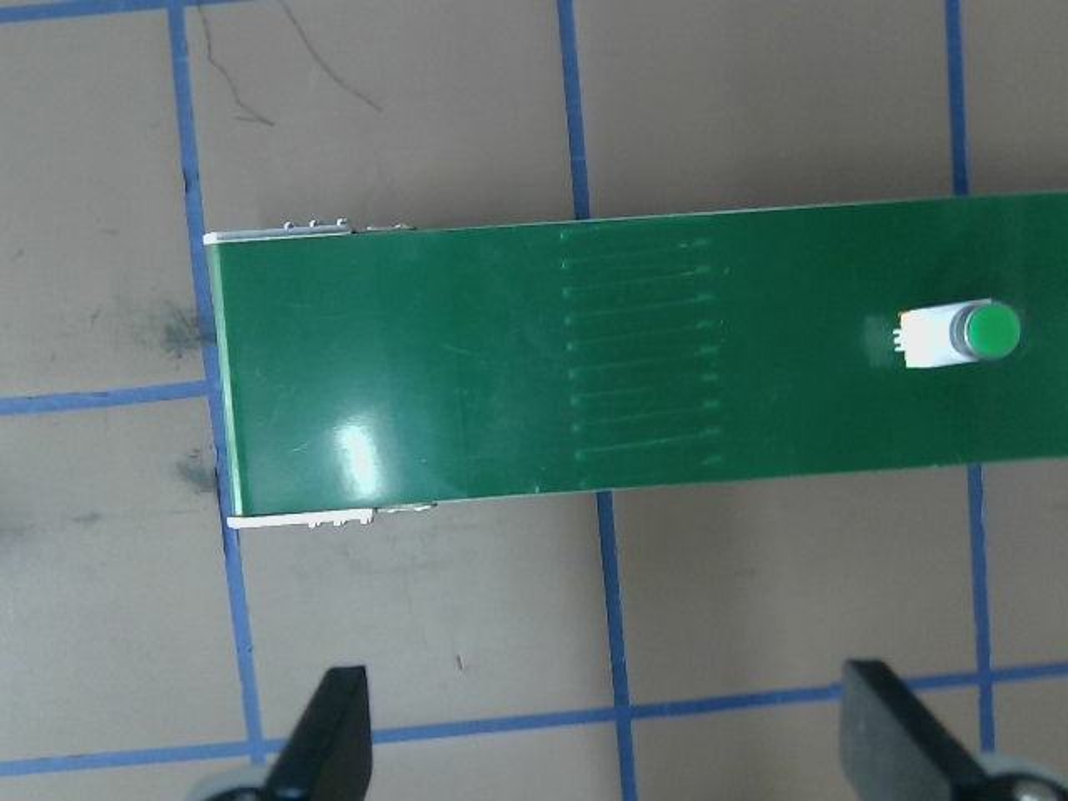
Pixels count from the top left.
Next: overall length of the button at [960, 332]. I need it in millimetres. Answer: 63
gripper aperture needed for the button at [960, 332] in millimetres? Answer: 30
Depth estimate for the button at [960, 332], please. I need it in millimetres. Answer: 376
